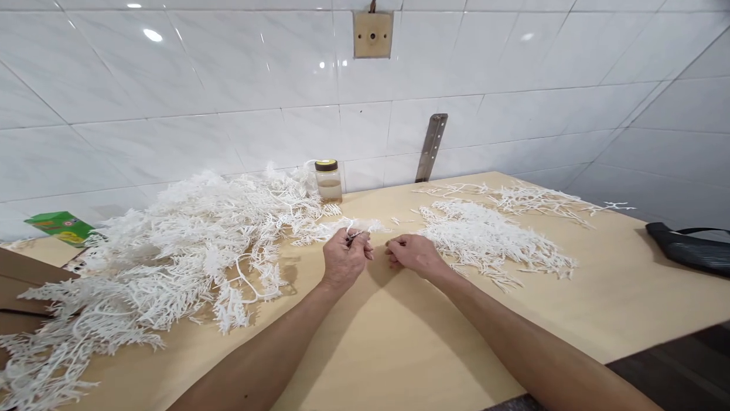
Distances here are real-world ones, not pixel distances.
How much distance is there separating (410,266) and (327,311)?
0.537 feet

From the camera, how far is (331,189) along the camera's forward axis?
567 mm

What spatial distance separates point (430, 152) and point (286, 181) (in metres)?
0.504

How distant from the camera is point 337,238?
1.060 feet

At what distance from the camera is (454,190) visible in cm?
68.1

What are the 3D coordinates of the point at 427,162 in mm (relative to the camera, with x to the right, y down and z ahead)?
(218, -205, 707)

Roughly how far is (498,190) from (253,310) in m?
0.790

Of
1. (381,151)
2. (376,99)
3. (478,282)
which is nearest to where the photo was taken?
(478,282)

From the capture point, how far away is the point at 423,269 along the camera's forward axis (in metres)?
0.320

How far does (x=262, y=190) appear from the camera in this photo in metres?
0.482

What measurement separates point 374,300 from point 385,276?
2.37 inches

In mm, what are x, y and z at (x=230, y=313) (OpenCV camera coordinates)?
(-223, 238, 279)

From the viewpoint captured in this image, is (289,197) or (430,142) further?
(430,142)

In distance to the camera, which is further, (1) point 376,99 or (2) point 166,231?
(1) point 376,99

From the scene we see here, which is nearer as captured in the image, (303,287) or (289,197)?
(303,287)

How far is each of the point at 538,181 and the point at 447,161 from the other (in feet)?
2.094

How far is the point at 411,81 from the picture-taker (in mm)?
517

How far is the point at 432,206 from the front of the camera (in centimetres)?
59.9

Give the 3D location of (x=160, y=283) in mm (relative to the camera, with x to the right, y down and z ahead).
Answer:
(-347, 177, 270)

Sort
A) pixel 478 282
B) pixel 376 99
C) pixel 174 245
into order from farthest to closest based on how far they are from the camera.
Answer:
pixel 376 99
pixel 478 282
pixel 174 245

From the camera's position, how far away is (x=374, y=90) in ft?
1.598

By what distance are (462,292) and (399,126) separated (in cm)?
56.4

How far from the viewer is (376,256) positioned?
15.71 inches
